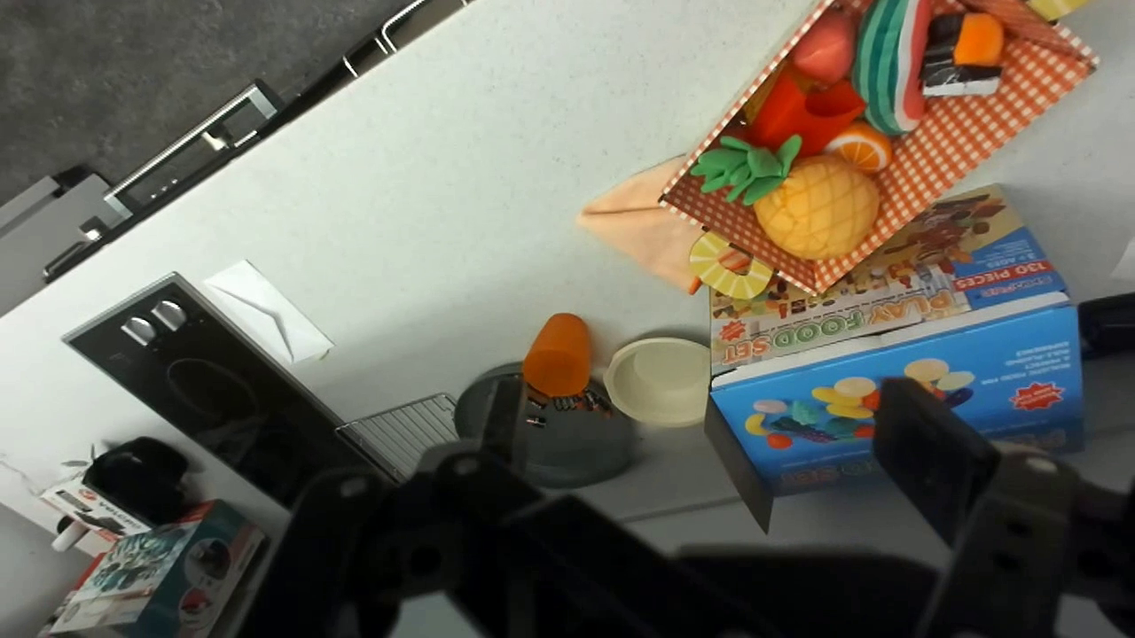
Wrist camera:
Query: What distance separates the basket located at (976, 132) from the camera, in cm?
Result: 50.8 cm
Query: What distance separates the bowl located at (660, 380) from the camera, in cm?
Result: 83.9 cm
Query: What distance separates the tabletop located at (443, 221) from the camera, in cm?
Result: 74.5 cm
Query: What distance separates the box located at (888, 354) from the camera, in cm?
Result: 53.2 cm
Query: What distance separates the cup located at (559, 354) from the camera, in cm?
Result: 74.4 cm
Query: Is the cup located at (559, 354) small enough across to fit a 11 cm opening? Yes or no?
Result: yes
